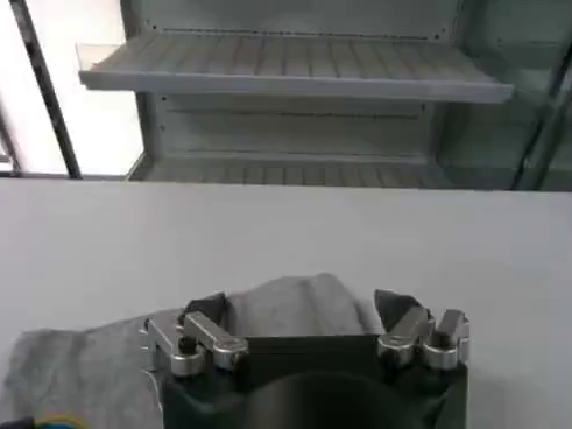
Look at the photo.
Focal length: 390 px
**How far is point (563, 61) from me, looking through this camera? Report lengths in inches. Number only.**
26.7

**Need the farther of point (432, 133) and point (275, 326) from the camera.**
point (432, 133)

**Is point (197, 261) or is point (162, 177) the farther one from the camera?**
point (162, 177)

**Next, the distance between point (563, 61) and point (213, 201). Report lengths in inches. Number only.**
28.1

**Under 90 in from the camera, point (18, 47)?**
Yes.

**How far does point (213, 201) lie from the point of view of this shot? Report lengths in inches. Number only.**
12.2

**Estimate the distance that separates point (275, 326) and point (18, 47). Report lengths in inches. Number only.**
64.4

